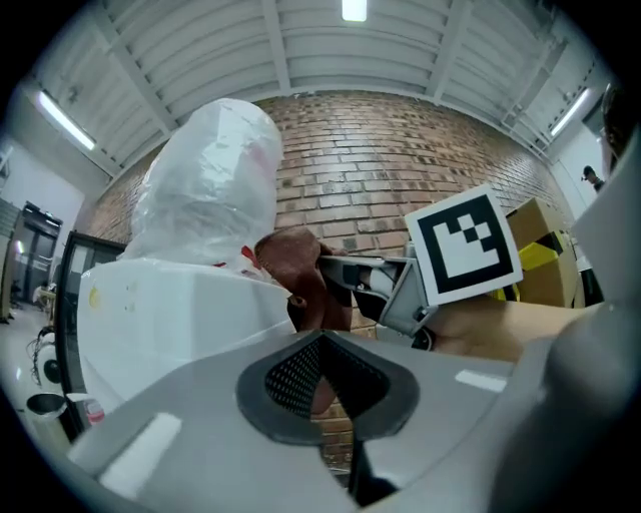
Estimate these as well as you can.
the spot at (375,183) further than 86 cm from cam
no
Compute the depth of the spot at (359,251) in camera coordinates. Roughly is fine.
Estimated at 49 cm.
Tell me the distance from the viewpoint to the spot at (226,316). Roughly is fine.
The camera is 9 cm from the spot at (226,316).
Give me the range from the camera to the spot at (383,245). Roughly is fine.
That's 49 cm.
